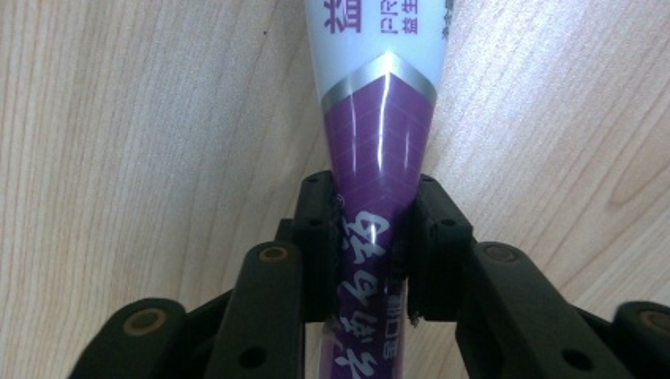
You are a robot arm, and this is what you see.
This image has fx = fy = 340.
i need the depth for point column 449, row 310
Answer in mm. Estimated at 78 millimetres.
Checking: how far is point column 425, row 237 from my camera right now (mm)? About 72 millimetres.
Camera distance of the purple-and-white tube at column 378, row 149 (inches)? Roughly 3 inches.
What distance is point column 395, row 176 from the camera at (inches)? It's roughly 3 inches from the lens.
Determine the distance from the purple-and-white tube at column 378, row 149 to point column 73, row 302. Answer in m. About 0.14 metres, straight-line.
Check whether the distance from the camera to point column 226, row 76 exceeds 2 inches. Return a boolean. true
